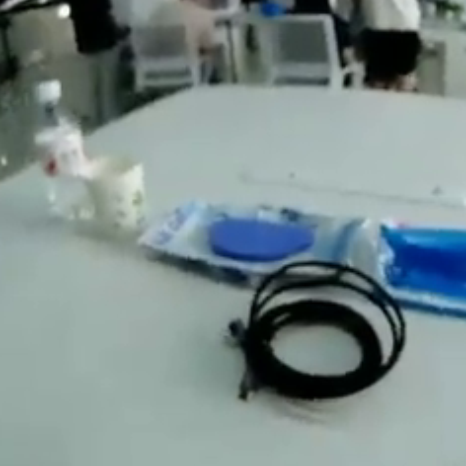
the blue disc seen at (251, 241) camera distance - 40.5 cm
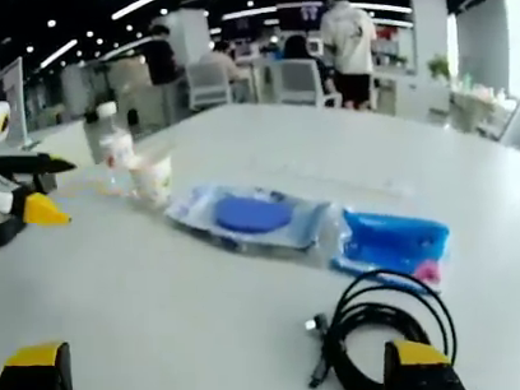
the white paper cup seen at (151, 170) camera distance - 37.1 cm
